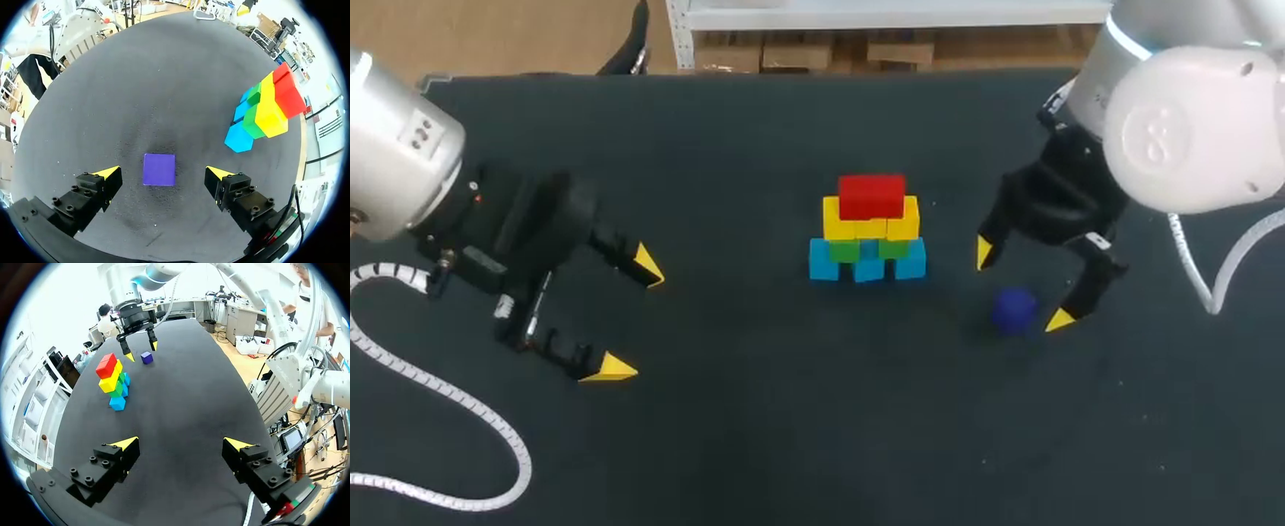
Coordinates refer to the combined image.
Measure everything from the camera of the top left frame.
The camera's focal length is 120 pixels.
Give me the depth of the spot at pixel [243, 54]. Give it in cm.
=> 23.0cm
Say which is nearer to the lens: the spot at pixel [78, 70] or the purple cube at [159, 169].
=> the purple cube at [159, 169]
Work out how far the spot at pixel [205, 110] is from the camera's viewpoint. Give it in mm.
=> 154mm
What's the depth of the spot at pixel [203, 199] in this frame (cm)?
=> 11.8cm
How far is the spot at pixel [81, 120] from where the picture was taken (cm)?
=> 12.9cm
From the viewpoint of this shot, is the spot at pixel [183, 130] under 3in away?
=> no
